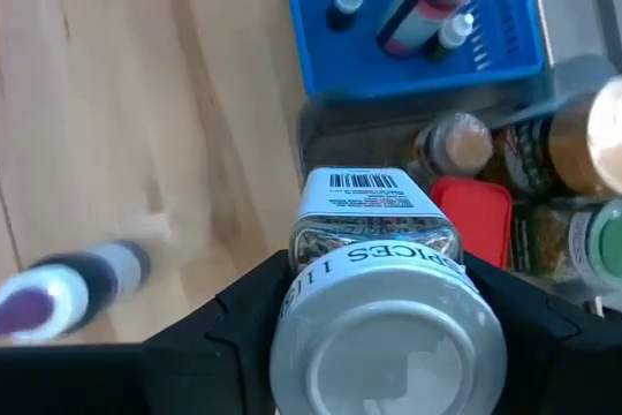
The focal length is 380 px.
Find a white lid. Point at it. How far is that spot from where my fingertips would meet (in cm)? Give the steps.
Where the fingertips would meet: pixel (378, 269), depth: about 10.9 cm
White lid: pixel (388, 345), depth: about 6.5 cm
Ahead = object depth - fingertip depth = 6.5 - 10.9 = -4.4 cm
Right of the fingertips: about -0.3 cm
Down from the fingertips: about 0.6 cm
Total distance = sqrt(ahead^2 + right^2 + down^2) = sqrt((-4.4)^2 + (-0.3)^2 + 0.6^2) = 4.5 cm
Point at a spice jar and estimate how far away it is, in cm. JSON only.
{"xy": [586, 247], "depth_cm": 18.0}
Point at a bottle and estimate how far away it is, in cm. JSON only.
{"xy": [51, 299], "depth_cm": 13.9}
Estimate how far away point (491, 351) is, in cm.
6.8
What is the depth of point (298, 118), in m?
0.258
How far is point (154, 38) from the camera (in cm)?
24.0
